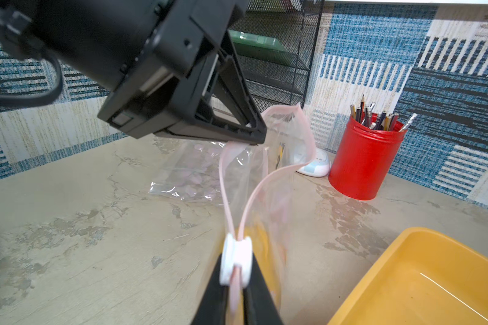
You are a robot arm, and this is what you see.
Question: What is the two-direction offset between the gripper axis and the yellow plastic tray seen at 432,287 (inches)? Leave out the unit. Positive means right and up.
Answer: 11.1, -8.3

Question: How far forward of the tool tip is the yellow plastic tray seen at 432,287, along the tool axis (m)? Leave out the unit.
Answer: 0.122

